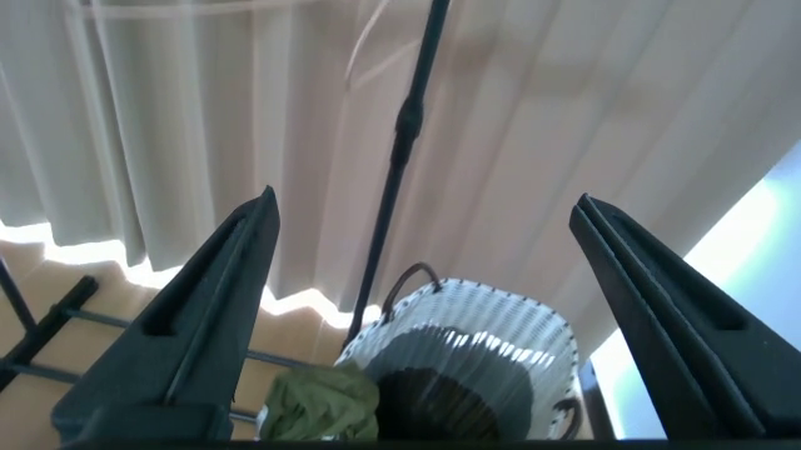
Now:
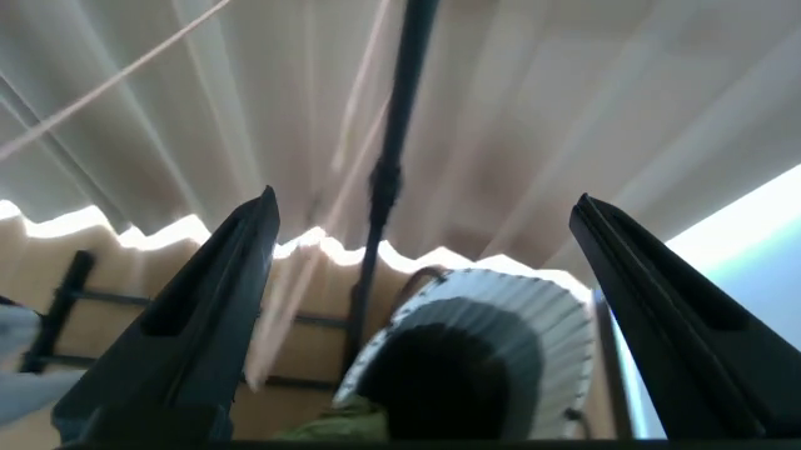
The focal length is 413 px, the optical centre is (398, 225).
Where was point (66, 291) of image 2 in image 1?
[62, 308]
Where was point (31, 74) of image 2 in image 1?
[129, 85]
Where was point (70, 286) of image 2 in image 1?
[68, 304]
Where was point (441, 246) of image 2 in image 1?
hidden
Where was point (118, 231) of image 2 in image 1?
[130, 264]
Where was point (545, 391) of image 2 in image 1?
[536, 414]
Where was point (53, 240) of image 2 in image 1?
[65, 266]
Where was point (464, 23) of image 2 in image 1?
[458, 75]
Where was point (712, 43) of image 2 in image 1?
[642, 110]
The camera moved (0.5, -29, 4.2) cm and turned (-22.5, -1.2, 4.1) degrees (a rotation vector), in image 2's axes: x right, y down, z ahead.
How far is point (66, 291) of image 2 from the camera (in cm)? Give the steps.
Same point in image 1: (62, 308)
Lens distortion: small
Without the rotation = (62, 308) rotated by (22.5, 1.2, -4.1) degrees = (81, 167)
Shift in y = 167 − 291 = -124 px
Pixels from centre = 167 − 225 = -58 px
Depth = (focal length × move down − pixels from centre × move ahead) ÷ shift = (413 × (-29) − (-58) × 4.2) ÷ (-124) = (-11977 − (-243.6)) ÷ (-124) = -11733.4 ÷ (-124) = 94.6 cm
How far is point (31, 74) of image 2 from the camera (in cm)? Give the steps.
Same point in image 1: (129, 85)
Lens distortion: small
Without the rotation = (129, 85) rotated by (22.5, 1.2, -4.1) degrees = (60, -105)
Shift in y = -105 − 74 = -179 px
Pixels from centre = -105 − 225 = -330 px
Depth = (focal length × move down − pixels from centre × move ahead) ÷ shift = (413 × (-29) − (-330) × 4.2) ÷ (-179) = (-11977 − (-1386)) ÷ (-179) = -10591 ÷ (-179) = 59.2 cm
